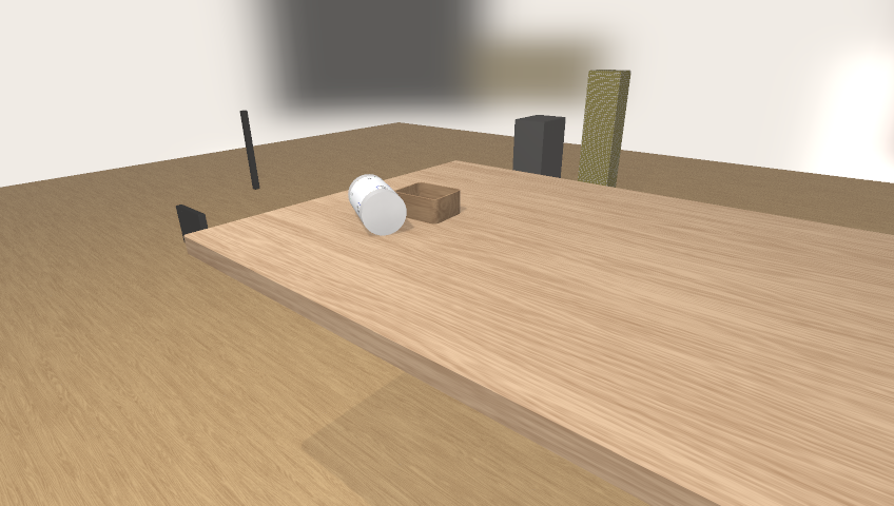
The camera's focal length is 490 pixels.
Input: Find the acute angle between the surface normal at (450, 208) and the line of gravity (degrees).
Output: about 90 degrees
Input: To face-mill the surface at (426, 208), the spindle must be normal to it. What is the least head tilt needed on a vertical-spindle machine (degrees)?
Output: about 90 degrees
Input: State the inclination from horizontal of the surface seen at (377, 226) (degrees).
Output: about 90 degrees
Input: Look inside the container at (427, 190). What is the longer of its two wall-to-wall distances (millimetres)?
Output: about 75 millimetres
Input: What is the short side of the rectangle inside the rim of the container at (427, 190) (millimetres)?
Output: about 61 millimetres
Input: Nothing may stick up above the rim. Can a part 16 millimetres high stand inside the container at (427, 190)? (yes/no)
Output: yes
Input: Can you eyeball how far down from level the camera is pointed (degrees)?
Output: about 23 degrees
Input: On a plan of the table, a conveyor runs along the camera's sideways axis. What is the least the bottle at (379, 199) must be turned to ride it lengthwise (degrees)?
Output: about 69 degrees
